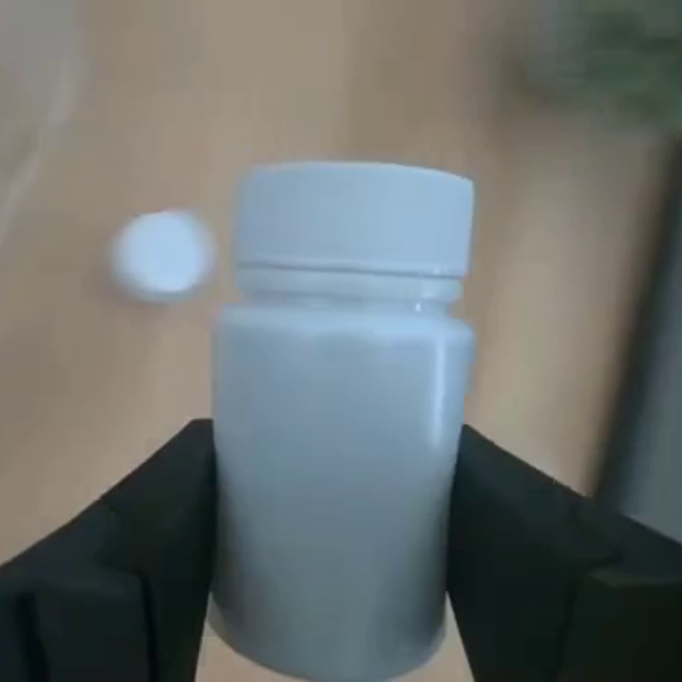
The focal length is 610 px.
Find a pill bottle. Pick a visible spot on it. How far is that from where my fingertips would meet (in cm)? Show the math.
Where the fingertips would meet: pixel (313, 440), depth ~ 10.9 cm
Pill bottle: pixel (345, 406), depth ~ 8.0 cm
Forward = object depth - fingertip depth = 8.0 - 10.9 = -2.9 cm
Right of the fingertips ~ 0.1 cm
Down from the fingertips ~ -0.9 cm
Distance = sqrt(forward**2 + right**2 + down**2) = sqrt((-2.9)**2 + 0.1**2 + (-0.9)**2) = 3.0 cm
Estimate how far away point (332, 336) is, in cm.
7.9
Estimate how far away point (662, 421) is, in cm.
39.0
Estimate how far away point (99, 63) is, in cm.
32.6
